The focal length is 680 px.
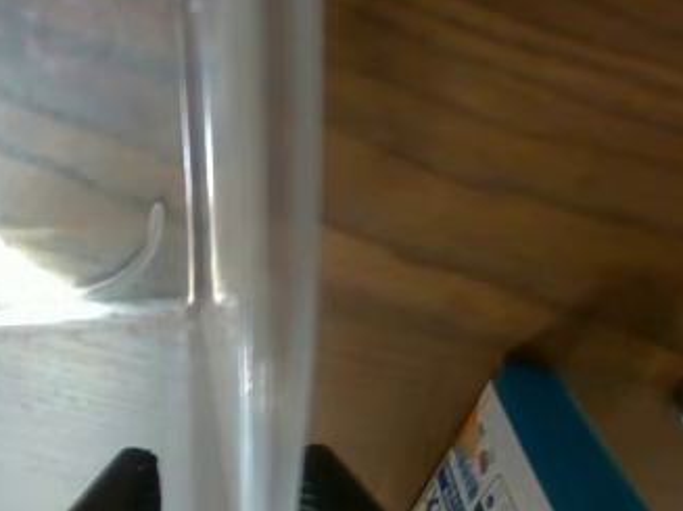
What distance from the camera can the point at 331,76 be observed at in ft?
0.547

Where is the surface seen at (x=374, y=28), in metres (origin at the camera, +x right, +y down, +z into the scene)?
(0.007, -0.054, 0.164)

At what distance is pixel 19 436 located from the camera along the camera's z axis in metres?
0.201

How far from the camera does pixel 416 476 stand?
0.783 feet

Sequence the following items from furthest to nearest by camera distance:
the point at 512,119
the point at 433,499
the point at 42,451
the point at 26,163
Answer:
the point at 433,499
the point at 42,451
the point at 512,119
the point at 26,163

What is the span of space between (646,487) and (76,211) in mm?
215

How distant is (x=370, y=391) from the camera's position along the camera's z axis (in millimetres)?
216

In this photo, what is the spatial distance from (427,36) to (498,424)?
11.1cm

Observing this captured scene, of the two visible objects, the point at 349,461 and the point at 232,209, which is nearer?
the point at 232,209

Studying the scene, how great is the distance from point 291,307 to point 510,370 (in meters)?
0.071

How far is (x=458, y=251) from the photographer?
0.647ft

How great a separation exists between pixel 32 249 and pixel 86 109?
4.3 centimetres

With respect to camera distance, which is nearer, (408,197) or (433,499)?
(408,197)

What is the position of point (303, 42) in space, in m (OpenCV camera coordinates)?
(-0.009, -0.051, 0.162)

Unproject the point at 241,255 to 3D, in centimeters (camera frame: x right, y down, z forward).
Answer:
(-2.8, 0.0, 18.6)

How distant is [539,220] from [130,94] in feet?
0.376

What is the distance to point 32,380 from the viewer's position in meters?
0.193

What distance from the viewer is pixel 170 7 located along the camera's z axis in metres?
0.151

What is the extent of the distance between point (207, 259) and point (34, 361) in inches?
2.45

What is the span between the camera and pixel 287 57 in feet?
0.533

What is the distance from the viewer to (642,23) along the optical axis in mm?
176

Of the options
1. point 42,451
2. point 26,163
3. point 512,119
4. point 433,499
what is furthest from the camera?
point 433,499

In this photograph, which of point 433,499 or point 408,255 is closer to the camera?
point 408,255
